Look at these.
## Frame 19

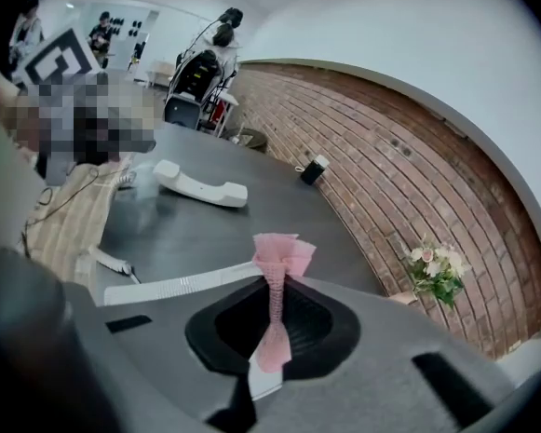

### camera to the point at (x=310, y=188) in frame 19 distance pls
69.9 cm

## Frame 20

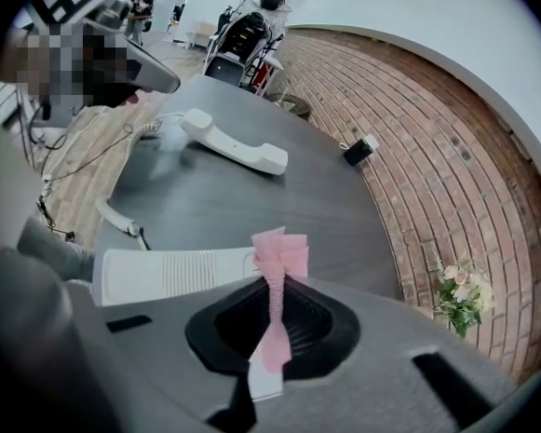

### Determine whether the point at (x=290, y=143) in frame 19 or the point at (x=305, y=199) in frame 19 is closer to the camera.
The point at (x=305, y=199) in frame 19

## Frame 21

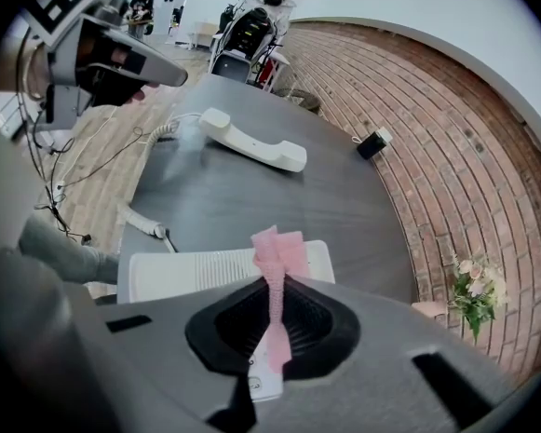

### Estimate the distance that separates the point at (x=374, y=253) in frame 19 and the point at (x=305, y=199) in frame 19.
40.3 cm

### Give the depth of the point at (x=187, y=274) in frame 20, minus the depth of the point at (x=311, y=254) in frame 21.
-3.2 cm

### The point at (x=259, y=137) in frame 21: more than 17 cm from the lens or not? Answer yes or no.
Yes

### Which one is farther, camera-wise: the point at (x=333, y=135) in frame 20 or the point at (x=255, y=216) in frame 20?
The point at (x=333, y=135) in frame 20

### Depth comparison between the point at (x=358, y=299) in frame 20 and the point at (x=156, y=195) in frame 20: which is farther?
The point at (x=156, y=195) in frame 20

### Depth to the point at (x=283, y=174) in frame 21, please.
26.7 cm

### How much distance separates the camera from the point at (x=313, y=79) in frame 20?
96.5 cm

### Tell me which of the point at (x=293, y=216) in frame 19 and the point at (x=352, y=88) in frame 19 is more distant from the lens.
The point at (x=352, y=88) in frame 19

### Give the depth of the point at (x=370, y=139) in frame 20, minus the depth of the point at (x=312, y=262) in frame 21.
32.8 cm

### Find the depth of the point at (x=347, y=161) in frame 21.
43.2 cm

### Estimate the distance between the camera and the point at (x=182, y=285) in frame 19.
14.3 cm

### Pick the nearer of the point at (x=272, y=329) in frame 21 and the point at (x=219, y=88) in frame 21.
The point at (x=272, y=329) in frame 21

